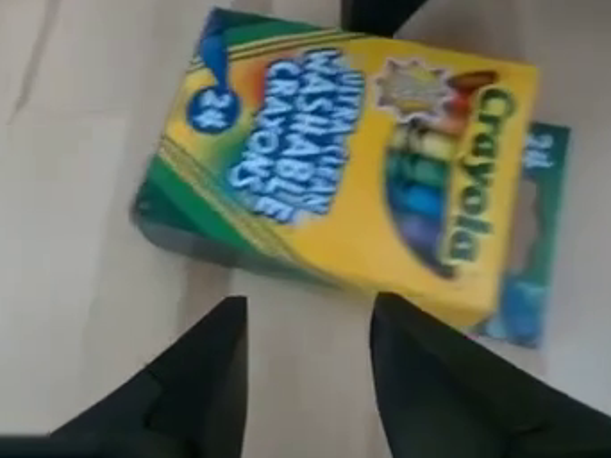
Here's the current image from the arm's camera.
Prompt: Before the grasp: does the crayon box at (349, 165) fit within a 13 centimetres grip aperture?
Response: yep

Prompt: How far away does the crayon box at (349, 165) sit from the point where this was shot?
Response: 15.1 centimetres

